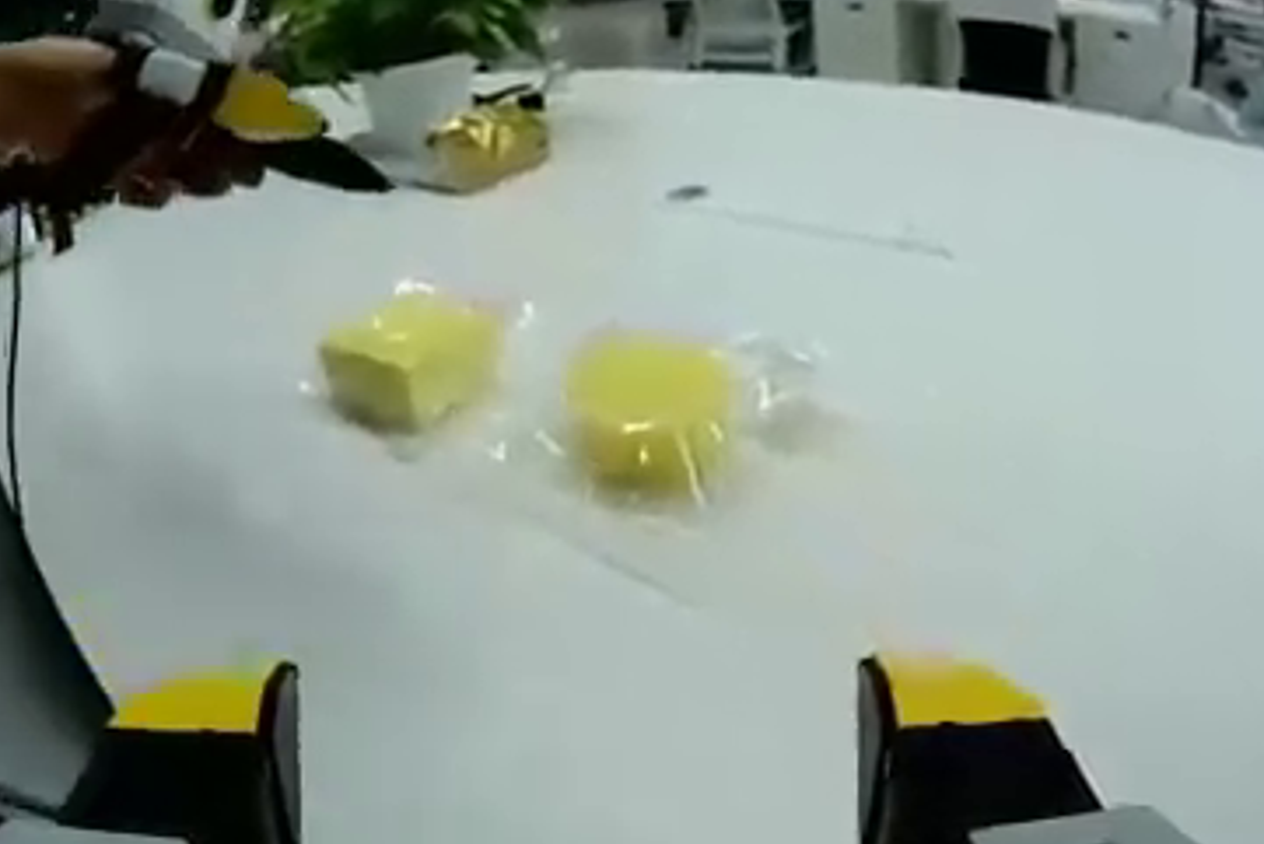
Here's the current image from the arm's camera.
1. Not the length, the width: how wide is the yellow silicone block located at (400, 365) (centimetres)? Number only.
10.7
